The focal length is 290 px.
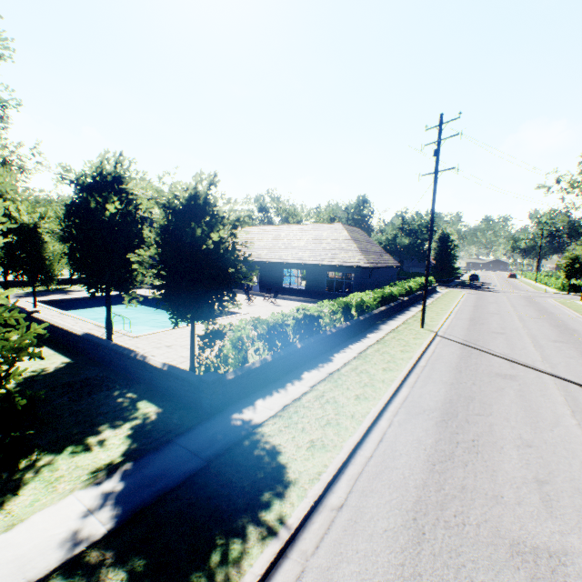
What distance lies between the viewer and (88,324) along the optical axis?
52.2 feet

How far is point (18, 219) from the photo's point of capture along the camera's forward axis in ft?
53.8

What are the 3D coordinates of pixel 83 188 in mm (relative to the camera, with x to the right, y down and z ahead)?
(-8083, -3980, 11320)

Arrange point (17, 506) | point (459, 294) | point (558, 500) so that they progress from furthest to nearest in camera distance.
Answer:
point (459, 294) → point (558, 500) → point (17, 506)

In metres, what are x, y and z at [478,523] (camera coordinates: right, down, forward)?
(2.97, 3.68, 4.61)

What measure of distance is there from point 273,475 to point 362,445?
87.5 inches

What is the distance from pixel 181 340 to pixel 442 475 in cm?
1137

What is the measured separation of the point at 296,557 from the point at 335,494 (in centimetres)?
131

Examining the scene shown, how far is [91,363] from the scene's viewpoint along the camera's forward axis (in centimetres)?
1049

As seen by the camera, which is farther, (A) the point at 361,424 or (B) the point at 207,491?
(A) the point at 361,424

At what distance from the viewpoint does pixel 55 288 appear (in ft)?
95.7

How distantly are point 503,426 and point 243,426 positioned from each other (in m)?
6.54

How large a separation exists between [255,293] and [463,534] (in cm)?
2783

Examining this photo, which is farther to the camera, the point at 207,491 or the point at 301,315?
the point at 301,315

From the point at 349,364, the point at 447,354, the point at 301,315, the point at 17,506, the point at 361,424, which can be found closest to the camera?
the point at 17,506

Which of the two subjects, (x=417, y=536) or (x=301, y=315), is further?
(x=301, y=315)

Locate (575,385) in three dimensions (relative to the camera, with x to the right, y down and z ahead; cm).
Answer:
(986, 327, 1010)

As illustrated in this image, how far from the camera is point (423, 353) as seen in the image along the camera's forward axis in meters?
13.1

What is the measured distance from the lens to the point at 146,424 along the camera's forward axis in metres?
6.93

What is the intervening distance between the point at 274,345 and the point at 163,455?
5.13 metres

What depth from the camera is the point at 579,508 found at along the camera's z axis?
16.2 ft

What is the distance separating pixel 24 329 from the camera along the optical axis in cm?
576

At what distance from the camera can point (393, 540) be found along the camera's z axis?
4.28m
